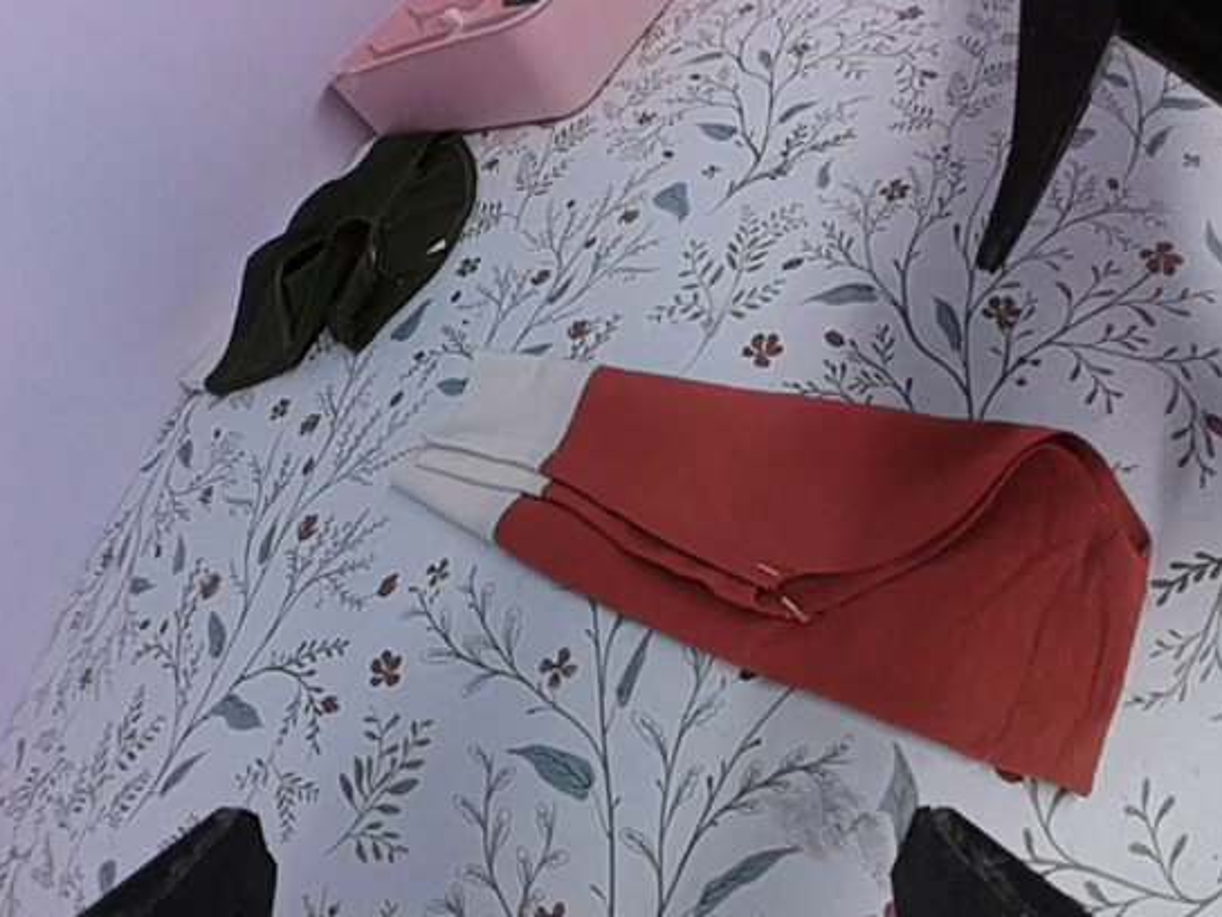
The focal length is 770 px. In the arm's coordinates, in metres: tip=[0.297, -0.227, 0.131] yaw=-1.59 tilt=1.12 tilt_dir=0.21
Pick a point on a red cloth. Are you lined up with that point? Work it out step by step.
Red cloth: at (935, 574)
Spot straight below the gripper: (779, 900)
Gap right in the picture ≈ 0.059 m
Gap up in the picture ≈ 0.086 m
Picture right, in the arm's axes = (cos(yaw), sin(yaw)) = (cos(-1.59), sin(-1.59)) = (-0.019, -1.000)
Picture up, in the arm's axes = (-sin(yaw), cos(yaw)) = (1.000, -0.019)
Move = gap right × picture right + gap up × picture up = 0.059 × (-0.019, -1.000) + 0.086 × (1.000, -0.019) = (0.085, -0.061) m
Goal = tip + move = (0.297, -0.227) + (0.085, -0.061) = (0.382, -0.288) m
Distance to move = √(0.085² + (-0.061)²) = 0.105 m
Lined up (within 0.02 m)? 0.105 ≥ 0.02, so no
